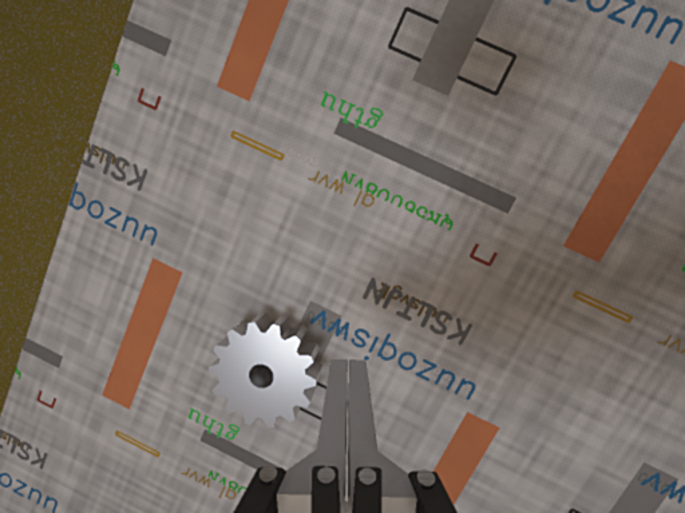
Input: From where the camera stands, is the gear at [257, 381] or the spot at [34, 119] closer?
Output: The gear at [257, 381].
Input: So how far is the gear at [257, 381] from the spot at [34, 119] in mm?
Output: 1285 mm.
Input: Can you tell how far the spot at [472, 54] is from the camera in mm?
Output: 180 mm.
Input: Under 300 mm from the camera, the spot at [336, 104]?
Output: Yes.
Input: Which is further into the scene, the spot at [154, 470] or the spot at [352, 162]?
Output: The spot at [154, 470].
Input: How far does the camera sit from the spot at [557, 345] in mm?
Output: 194 mm.
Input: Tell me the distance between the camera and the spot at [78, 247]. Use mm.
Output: 218 mm.
